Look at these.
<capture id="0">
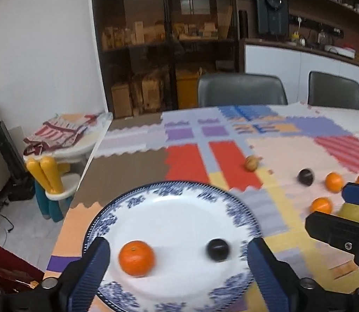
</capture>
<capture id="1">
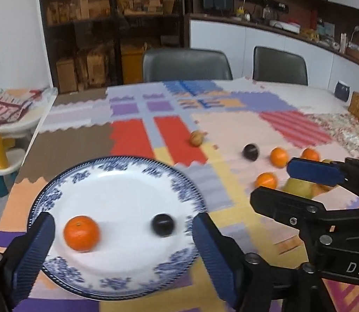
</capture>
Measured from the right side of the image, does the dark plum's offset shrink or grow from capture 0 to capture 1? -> grow
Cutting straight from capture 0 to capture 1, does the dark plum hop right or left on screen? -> left
